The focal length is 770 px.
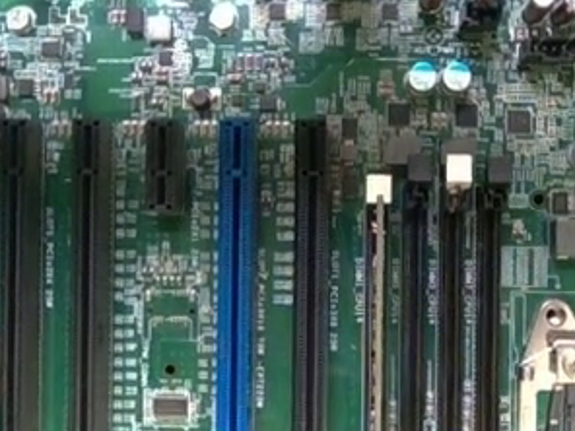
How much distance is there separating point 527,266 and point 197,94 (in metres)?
0.105

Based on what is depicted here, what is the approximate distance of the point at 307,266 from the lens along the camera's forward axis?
0.208 m

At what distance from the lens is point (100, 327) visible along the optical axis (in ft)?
0.702

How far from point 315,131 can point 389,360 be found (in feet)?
0.219

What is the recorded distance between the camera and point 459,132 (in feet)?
0.702

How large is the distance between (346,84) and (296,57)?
0.65 inches

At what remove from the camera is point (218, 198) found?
0.210 meters

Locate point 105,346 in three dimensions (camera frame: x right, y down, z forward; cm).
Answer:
(-5.1, 3.7, 21.6)

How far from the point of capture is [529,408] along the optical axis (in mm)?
209

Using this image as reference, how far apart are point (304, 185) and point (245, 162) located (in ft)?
0.055

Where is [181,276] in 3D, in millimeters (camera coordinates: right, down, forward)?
(-30, 17, 219)

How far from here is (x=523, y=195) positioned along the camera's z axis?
212mm

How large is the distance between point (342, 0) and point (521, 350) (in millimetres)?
111

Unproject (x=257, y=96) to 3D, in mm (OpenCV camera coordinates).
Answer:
(-8, -34, 219)

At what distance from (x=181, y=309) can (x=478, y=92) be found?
104 millimetres

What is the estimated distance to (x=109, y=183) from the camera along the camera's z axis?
8.66 inches

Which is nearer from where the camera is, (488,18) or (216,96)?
(488,18)

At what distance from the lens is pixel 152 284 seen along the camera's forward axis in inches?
8.65

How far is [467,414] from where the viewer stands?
0.691ft

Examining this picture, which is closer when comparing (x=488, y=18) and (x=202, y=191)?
(x=488, y=18)
